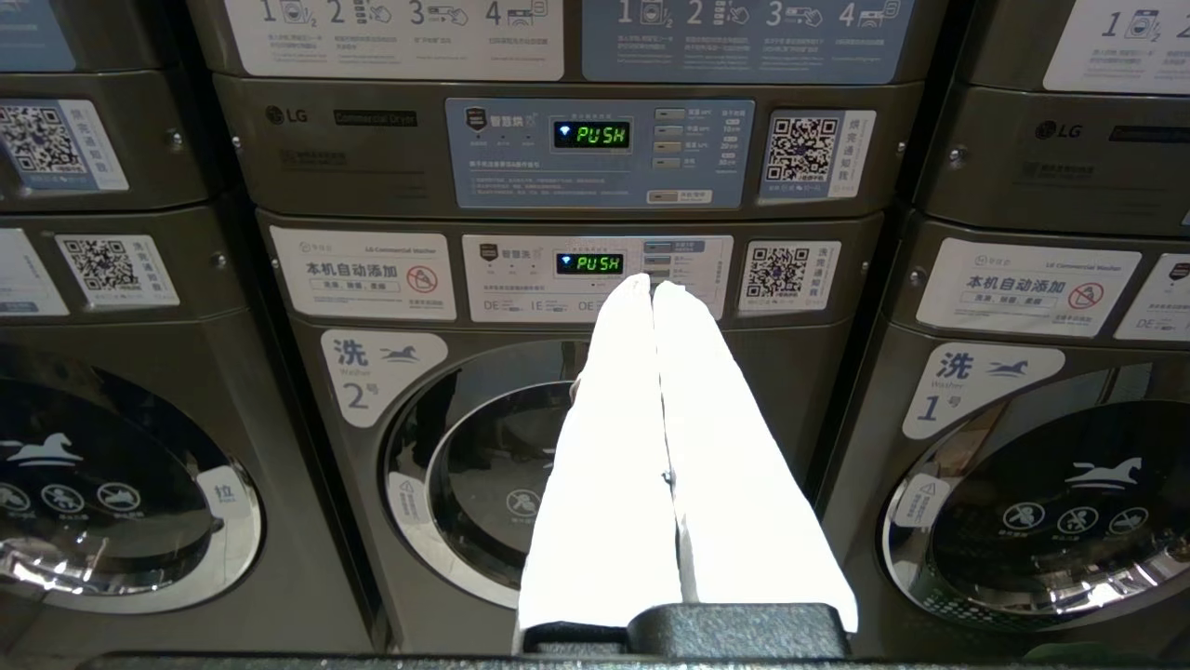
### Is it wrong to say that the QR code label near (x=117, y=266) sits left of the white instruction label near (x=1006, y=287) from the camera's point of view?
no

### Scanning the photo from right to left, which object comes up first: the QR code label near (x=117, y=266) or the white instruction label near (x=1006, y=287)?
the white instruction label

